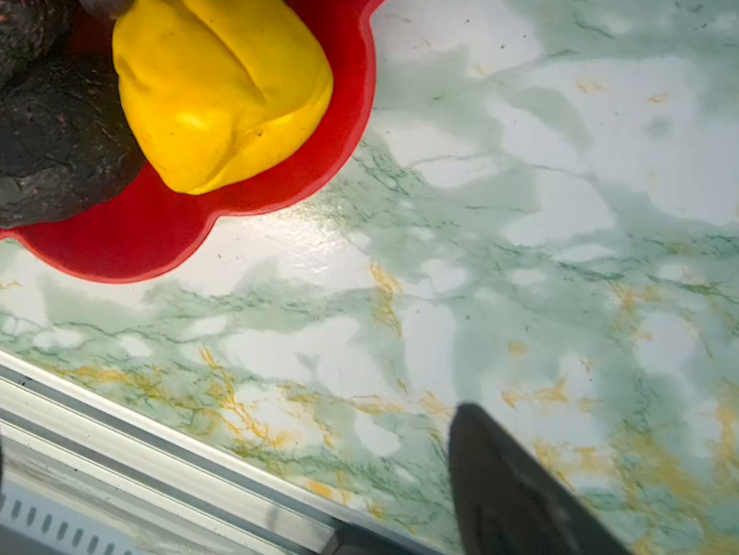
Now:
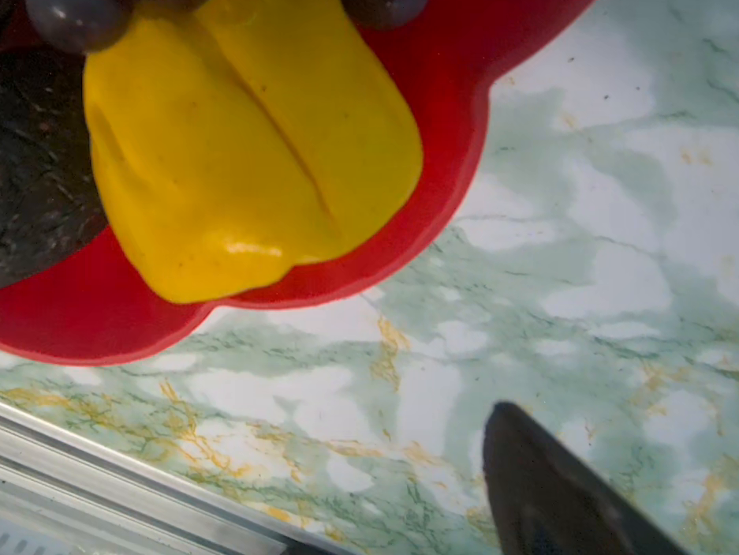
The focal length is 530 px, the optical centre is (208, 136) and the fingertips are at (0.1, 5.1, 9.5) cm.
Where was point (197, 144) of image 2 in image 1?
[175, 55]
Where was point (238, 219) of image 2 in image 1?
[197, 95]
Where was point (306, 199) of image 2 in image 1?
[236, 81]
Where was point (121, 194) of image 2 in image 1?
[136, 98]
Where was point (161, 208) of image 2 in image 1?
[157, 96]
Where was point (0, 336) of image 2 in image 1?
[68, 262]
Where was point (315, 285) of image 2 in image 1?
[284, 187]
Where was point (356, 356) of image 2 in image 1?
[358, 304]
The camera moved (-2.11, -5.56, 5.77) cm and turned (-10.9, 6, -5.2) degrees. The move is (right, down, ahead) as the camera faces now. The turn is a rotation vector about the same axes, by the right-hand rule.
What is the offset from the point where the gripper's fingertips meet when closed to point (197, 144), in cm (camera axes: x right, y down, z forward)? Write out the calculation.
In image 1: (175, 55)
Lens distortion: small
Corrected for the turn = (175, 55) rotated by (10.9, -6, 5.2) degrees = (128, -60)
Disparity in y = -60 - 144 = -204 px
Pixels from centre = -60 - 136 = -196 px
Depth = (focal length * move down - pixels from centre * move ahead) / disparity = (530 * (-5.56) - (-196) * 5.77) / (-204) = (-2946.8 - (-1130.92)) / (-204) = -1815.88 / (-204) = 8.9 cm
Right of the camera = (x - centre x) * depth / focal length = (197 - 208) * 8.9 / 530 = -0.2 cm
Down from the camera = (y - centre y) * depth / focal length = (144 - 136) * 8.9 / 530 = 0.1 cm
From the fingertips = (right, down, depth) - fingertips = (-0.2, 0.1, 8.9) - (0.1, 5.1, 9.5) = (-0.3, -5.0, -0.6) cm
Between the fingers? no
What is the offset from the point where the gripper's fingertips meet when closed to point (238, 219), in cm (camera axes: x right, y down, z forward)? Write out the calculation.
In image 1: (197, 95)
Lens distortion: small
Corrected for the turn = (197, 95) rotated by (10.9, -6, 5.2) degrees = (148, -13)
Disparity in y = -13 - 219 = -232 px
Pixels from centre = -13 - 136 = -149 px
Depth = (focal length * move down - pixels from centre * move ahead) / disparity = (530 * (-5.56) - (-149) * 5.77) / (-232) = (-2946.8 - (-859.73)) / (-232) = -2087.07 / (-232) = 9.0 cm
Right of the camera = (x - centre x) * depth / focal length = (238 - 208) * 9.0 / 530 = 0.5 cm
Down from the camera = (y - centre y) * depth / focal length = (219 - 136) * 9.0 / 530 = 1.4 cm
From the fingertips = (right, down, depth) - fingertips = (0.5, 1.4, 9.0) - (0.1, 5.1, 9.5) = (0.4, -3.7, -0.5) cm
Between the fingers? no
